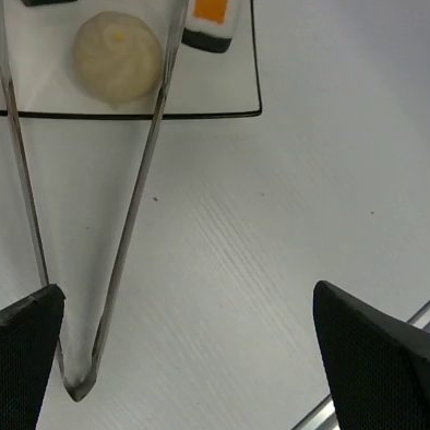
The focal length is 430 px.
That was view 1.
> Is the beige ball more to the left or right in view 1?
Left.
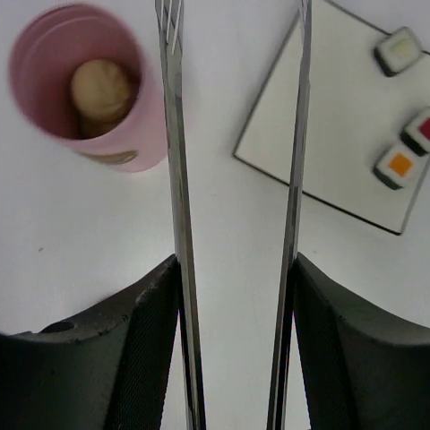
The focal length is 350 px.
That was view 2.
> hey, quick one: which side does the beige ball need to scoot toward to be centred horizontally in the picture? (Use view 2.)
Right.
